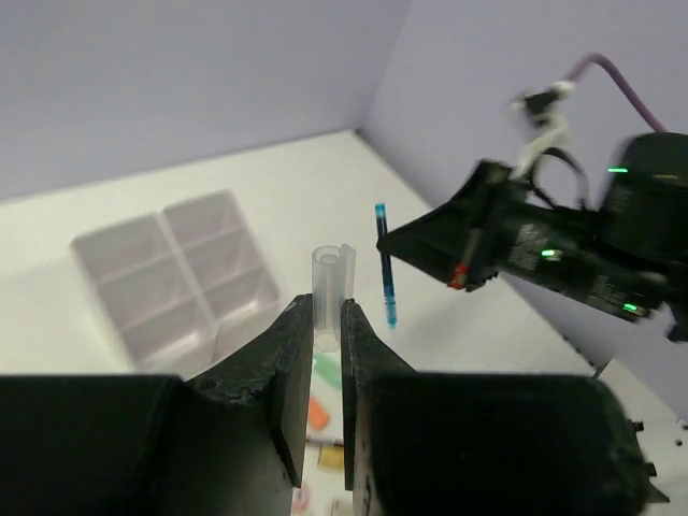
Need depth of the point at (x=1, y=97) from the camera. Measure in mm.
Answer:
The camera is 490 millimeters from the point at (x=1, y=97).
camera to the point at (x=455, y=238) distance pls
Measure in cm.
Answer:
It's about 34.1 centimeters away.
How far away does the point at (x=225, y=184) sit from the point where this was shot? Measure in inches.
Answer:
I'd estimate 29.0 inches.
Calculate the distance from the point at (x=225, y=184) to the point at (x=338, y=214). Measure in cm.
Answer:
About 20.7 centimeters, straight-line.
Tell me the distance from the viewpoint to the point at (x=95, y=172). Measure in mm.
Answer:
I'd say 641 millimeters.
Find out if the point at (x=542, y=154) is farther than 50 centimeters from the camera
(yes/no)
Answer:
no
